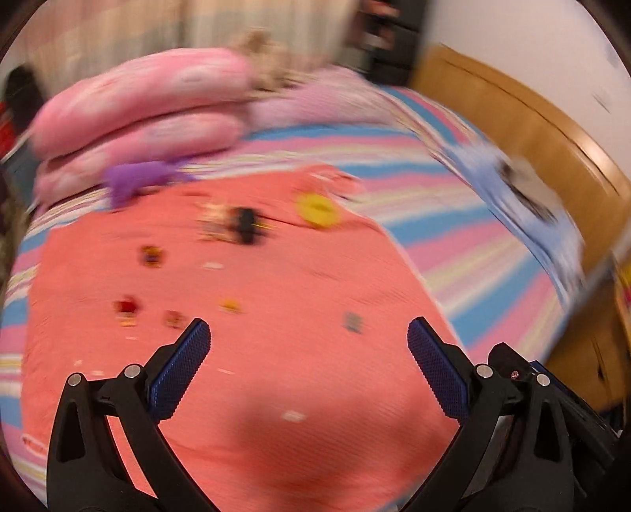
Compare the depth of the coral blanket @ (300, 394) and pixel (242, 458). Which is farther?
coral blanket @ (300, 394)

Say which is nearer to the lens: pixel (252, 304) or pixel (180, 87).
pixel (252, 304)

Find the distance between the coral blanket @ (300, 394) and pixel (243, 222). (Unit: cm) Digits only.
28

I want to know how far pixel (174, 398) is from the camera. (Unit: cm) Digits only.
7

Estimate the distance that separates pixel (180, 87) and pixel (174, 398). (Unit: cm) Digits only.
63

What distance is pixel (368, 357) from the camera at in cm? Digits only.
32

